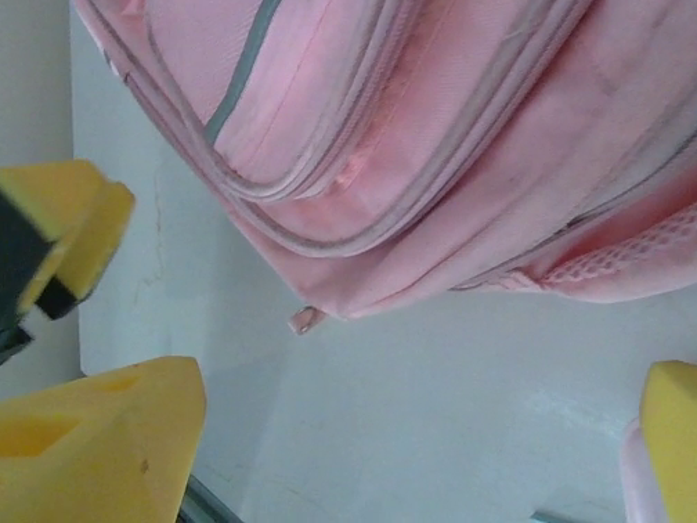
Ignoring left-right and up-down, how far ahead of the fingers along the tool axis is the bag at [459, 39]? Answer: 3.7 inches
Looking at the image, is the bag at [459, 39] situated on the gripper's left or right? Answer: Right
